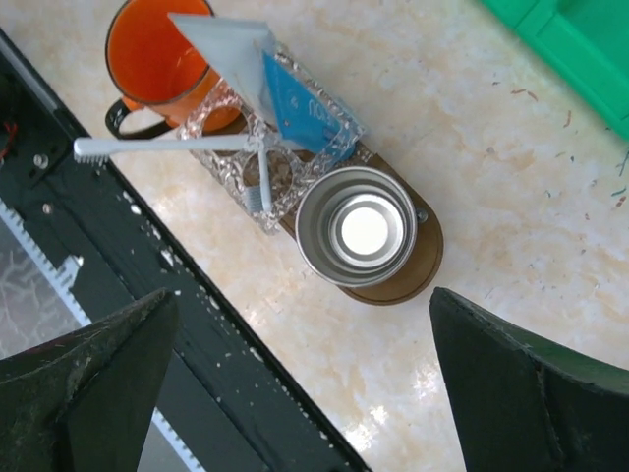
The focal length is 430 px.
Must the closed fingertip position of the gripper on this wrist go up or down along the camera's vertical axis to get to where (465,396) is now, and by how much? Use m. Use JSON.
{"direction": "down", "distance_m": 0.023}

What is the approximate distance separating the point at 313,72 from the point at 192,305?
24.9 cm

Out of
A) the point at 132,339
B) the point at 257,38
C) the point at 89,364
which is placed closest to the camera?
the point at 89,364

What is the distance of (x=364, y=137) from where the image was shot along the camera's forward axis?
383 mm

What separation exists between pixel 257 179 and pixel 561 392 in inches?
9.52

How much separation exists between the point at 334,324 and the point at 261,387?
9.2 centimetres

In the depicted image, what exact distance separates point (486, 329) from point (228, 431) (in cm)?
35.6

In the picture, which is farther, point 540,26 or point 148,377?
point 540,26

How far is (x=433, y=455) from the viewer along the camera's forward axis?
365 millimetres

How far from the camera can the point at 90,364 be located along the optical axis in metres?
0.089

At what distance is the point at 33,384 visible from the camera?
0.072m

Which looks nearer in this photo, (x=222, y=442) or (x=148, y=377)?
(x=148, y=377)

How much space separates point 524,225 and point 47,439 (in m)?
0.360

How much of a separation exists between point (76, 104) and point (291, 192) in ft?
1.006

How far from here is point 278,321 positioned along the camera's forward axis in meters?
0.396

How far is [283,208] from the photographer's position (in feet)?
0.935

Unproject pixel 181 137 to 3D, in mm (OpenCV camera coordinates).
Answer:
(-94, -70, 301)

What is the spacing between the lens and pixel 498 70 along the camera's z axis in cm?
36.0

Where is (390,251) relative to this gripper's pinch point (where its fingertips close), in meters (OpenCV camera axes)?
(0.062, -0.010, 0.174)

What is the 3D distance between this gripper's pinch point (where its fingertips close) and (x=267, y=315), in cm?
25.8

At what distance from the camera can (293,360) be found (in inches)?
15.44

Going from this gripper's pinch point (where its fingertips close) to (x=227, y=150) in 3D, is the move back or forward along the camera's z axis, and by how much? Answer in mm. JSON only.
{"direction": "forward", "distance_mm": 154}

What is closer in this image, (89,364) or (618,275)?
(89,364)

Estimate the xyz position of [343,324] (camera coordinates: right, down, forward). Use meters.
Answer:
(0.026, 0.079, 0.383)

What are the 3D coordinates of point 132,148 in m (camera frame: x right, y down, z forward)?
(-0.114, -0.054, 0.265)

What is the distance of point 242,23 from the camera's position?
0.202m

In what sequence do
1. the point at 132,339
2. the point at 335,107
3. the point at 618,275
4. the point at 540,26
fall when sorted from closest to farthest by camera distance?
the point at 132,339, the point at 335,107, the point at 540,26, the point at 618,275
